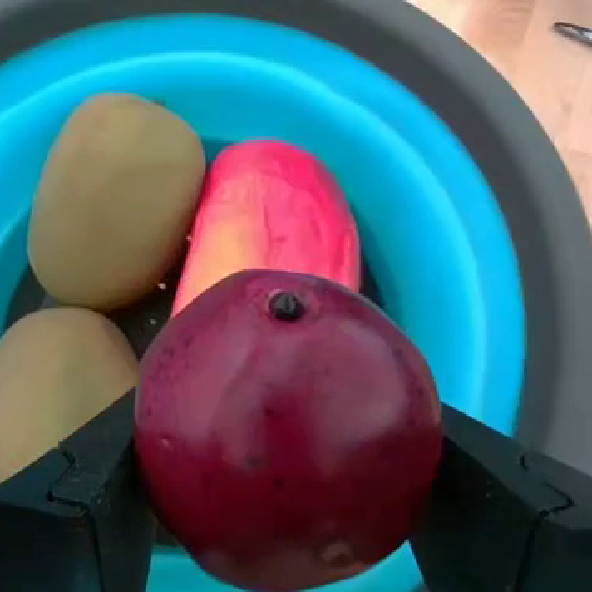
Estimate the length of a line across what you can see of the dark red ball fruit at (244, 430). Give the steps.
Actual size ≈ 4.4 cm
Opposite edges: (135, 430), (441, 430)
Size in the image = 441 - 135 = 306 px
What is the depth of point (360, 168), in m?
0.17
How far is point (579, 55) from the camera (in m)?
0.41
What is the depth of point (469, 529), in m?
0.07
